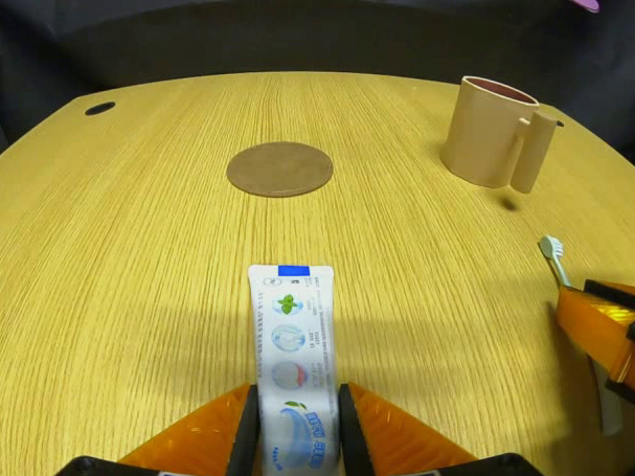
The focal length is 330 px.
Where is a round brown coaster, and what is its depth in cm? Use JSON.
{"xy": [280, 168], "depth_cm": 28.3}
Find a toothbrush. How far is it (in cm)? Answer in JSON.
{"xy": [553, 259], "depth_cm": 20.8}
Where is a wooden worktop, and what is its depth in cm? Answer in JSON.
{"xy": [76, 293], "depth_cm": 19.0}
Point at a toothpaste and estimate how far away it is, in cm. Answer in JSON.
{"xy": [295, 376], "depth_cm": 12.8}
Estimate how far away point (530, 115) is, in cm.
20.4
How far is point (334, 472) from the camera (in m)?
0.105
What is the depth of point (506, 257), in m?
0.217
